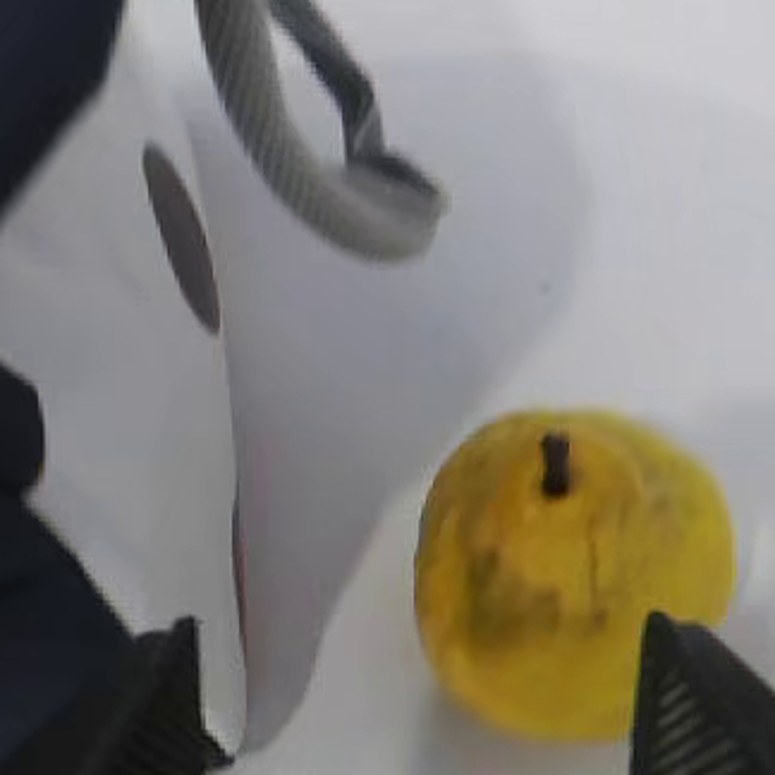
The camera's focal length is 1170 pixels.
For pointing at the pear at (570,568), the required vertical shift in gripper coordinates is down.
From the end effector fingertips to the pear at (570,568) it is 95 mm.
